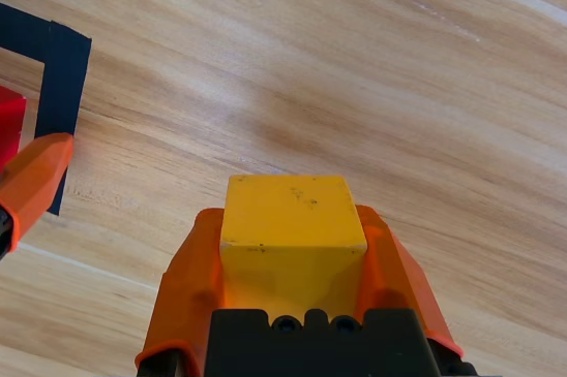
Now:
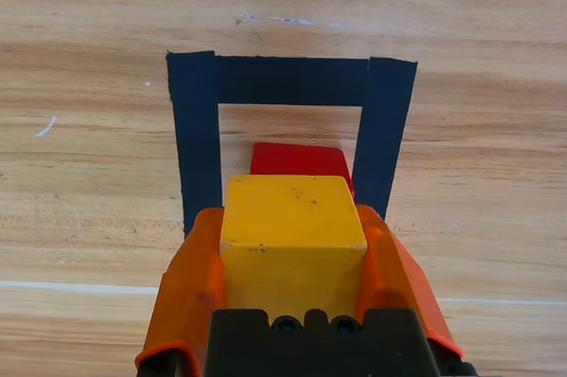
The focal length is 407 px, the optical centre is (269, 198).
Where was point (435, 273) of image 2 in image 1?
[112, 247]
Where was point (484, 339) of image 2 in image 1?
hidden
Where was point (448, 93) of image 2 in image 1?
[118, 76]
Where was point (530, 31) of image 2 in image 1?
[183, 44]
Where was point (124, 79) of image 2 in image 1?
out of view
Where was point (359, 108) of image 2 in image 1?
[42, 64]
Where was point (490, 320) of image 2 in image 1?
hidden
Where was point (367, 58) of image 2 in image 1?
[49, 20]
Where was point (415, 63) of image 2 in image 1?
[89, 38]
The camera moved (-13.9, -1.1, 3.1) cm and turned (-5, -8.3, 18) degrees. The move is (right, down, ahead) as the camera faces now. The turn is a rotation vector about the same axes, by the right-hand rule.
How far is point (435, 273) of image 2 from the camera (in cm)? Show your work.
In image 1: (112, 247)
Lens distortion: small
Corrected for the turn = (112, 247) rotated by (5, 8.3, -18) degrees = (193, 245)
Shift in x = 193 - 435 = -242 px
Pixels from centre = 193 - 269 = -76 px
Depth = (focal length * move right - pixels from centre * move ahead) / shift = (407 * (-13.9) - (-76) * 3.1) / (-242) = (-5657.3 - (-235.6)) / (-242) = -5421.7 / (-242) = 22.4 cm
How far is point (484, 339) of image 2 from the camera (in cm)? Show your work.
In image 1: hidden, so can't triangulate
Estimated depth ≈ 24.8 cm
